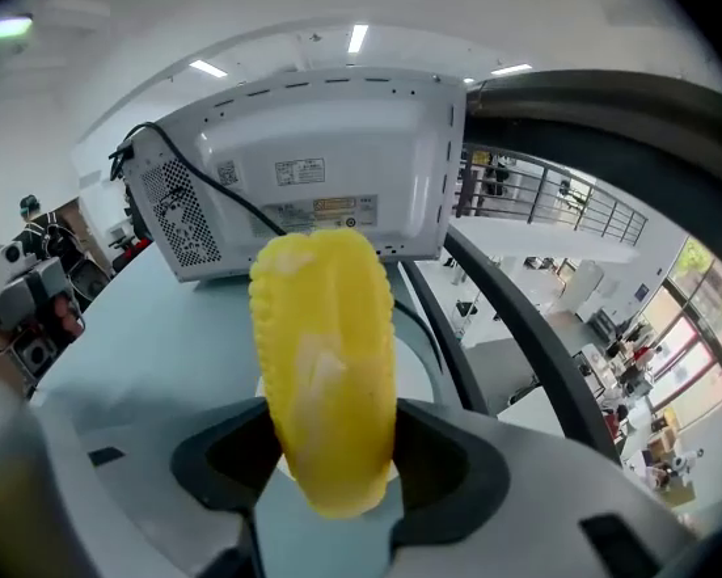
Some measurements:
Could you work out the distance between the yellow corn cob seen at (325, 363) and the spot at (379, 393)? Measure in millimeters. 23
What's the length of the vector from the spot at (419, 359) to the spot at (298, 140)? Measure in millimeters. 243
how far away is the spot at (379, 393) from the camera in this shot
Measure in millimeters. 65
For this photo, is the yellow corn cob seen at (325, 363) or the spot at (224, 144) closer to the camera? yellow corn cob seen at (325, 363)
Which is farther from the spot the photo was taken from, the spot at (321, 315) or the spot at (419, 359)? spot at (419, 359)
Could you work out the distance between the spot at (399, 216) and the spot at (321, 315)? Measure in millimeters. 189
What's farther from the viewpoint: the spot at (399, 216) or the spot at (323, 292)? spot at (399, 216)
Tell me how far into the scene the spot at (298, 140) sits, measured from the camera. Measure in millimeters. 156
